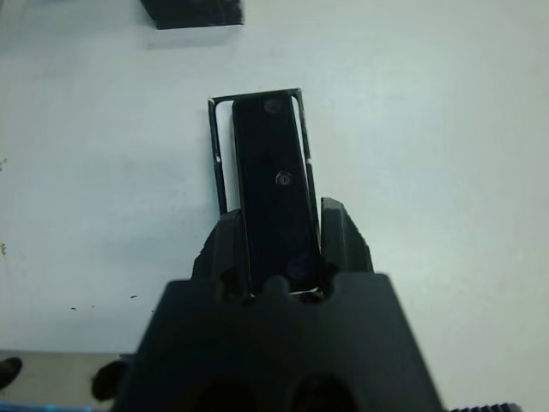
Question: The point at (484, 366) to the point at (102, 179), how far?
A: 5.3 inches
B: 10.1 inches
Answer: B

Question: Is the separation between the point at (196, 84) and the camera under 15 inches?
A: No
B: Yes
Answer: B

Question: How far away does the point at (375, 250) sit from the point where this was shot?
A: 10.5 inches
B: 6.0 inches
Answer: B

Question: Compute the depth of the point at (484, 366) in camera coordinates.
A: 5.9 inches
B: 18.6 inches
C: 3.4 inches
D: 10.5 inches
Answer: A

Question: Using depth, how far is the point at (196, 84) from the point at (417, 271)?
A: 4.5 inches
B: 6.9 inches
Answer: B

